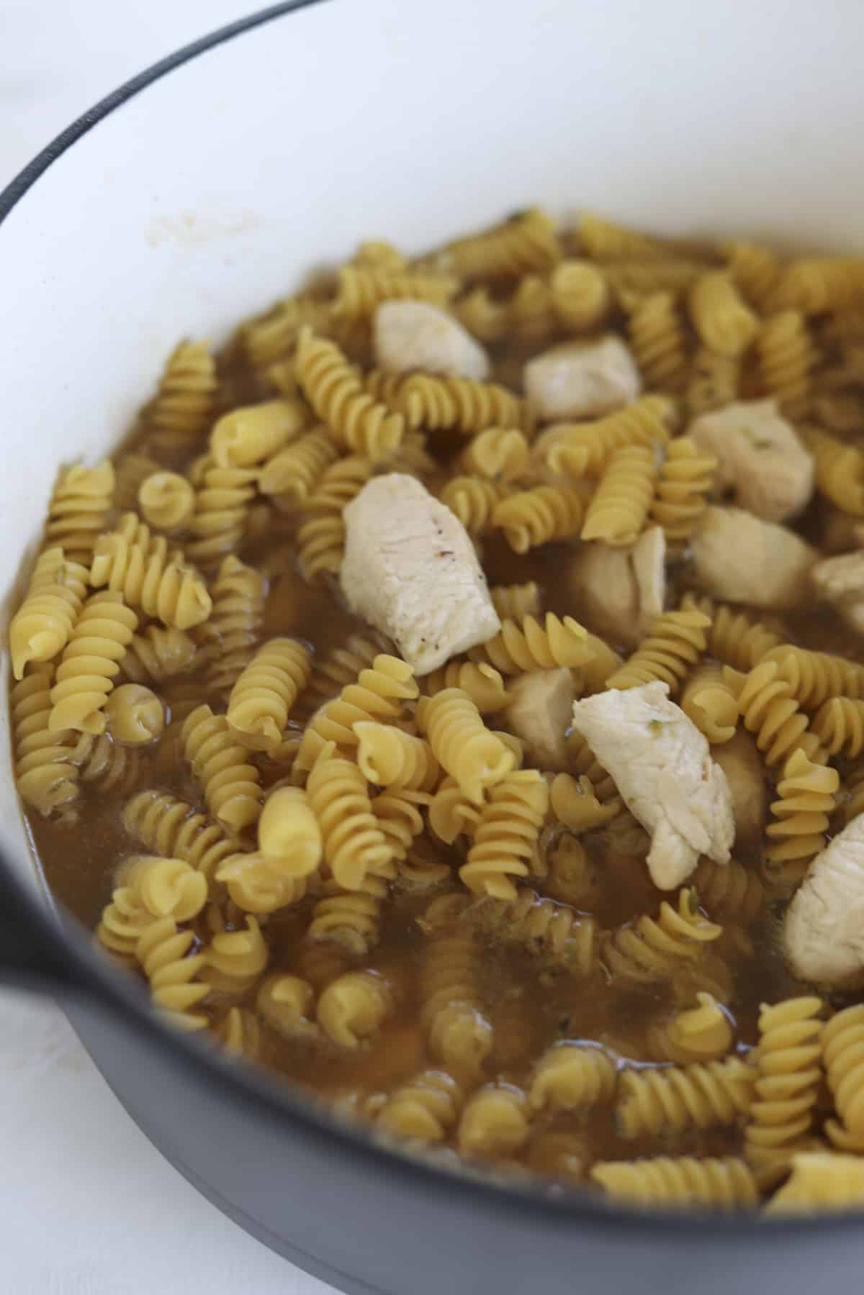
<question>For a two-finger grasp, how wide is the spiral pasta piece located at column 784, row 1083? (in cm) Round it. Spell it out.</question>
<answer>One centimetre.</answer>
